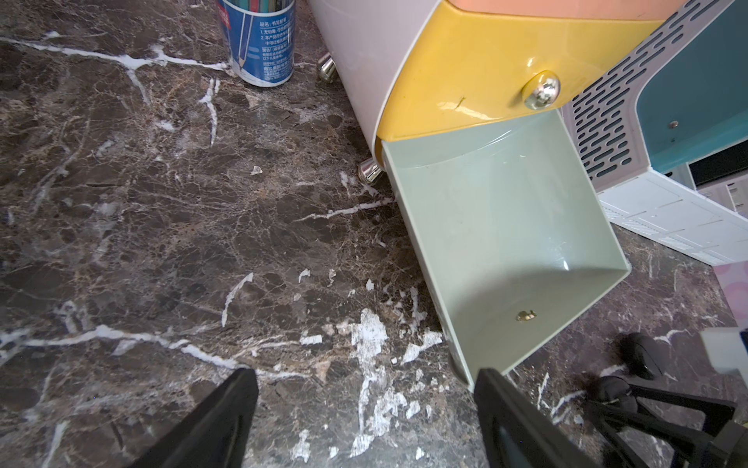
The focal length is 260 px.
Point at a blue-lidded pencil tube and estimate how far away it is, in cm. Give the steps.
Pixel: (258, 34)
Edges: (225, 43), (293, 43)
Apparent size = 293 − 225 = 68 px
Real size ≈ 6.1 cm
Depth = focal length × real size ÷ apparent size = 260 × 6.1 ÷ 68 = 23.3 cm
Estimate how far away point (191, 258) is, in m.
0.209
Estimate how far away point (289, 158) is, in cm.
26.1
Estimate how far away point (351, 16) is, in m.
0.161
